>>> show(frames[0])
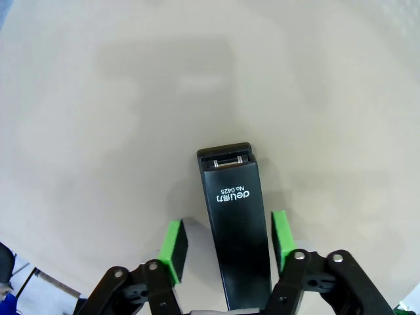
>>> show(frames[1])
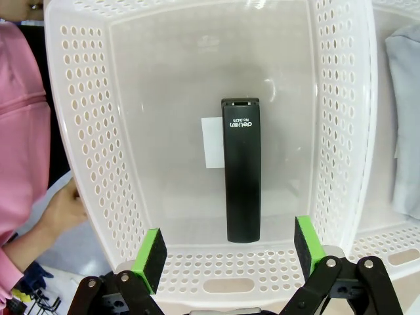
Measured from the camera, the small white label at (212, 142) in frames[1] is 0.222 meters away.
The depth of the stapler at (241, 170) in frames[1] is 0.182 meters.
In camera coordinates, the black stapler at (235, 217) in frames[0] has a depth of 0.114 meters.
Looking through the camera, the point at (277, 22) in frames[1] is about 0.173 meters away.
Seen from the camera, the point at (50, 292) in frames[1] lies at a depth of 2.116 meters.
